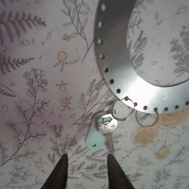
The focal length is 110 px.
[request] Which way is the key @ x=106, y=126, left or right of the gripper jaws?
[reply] The key @ x=106, y=126? right.
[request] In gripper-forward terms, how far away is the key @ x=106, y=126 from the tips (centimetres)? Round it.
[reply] Close to 3 centimeters.
